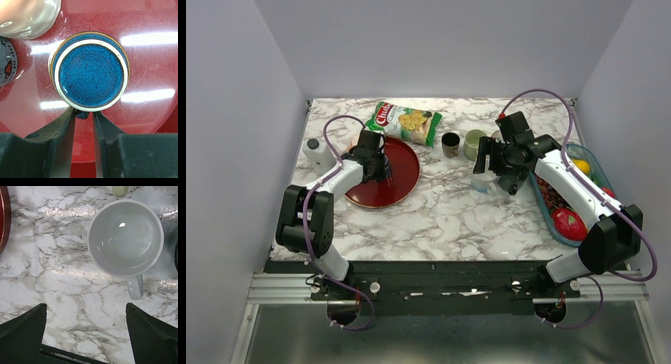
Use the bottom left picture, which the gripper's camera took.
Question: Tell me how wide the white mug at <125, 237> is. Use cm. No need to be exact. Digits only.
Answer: 9

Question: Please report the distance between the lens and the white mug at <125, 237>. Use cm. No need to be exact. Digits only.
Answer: 27

